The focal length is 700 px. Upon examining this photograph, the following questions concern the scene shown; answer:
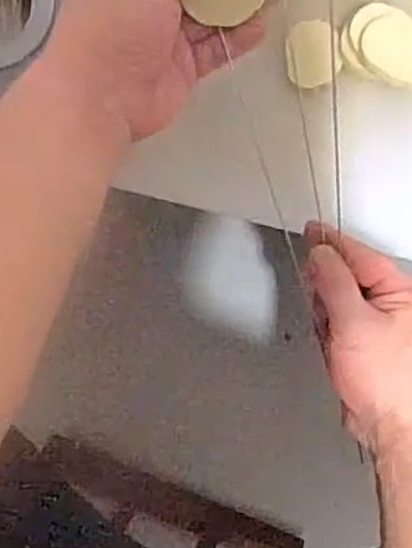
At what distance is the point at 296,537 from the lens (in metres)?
0.759

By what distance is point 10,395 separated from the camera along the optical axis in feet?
1.052

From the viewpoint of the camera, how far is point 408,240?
49.1 cm

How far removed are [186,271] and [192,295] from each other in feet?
0.090

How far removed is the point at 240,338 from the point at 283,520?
20.8 centimetres

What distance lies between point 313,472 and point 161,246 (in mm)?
303

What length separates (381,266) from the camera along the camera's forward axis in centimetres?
41.1

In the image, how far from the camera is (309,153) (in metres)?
0.517

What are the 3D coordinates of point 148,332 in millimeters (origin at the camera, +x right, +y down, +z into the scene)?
(-60, 65, 771)

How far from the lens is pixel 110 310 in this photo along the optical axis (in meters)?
0.754

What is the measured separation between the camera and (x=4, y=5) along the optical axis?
47.9cm

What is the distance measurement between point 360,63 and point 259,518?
1.688ft

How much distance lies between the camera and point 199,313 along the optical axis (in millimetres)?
783

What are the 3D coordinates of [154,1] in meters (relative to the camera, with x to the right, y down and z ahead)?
(-0.024, -0.136, 0.363)

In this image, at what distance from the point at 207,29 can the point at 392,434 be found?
24.7cm

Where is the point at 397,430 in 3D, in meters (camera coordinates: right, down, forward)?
(0.105, 0.087, 0.372)

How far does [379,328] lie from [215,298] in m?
0.412

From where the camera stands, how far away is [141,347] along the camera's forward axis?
77.0cm
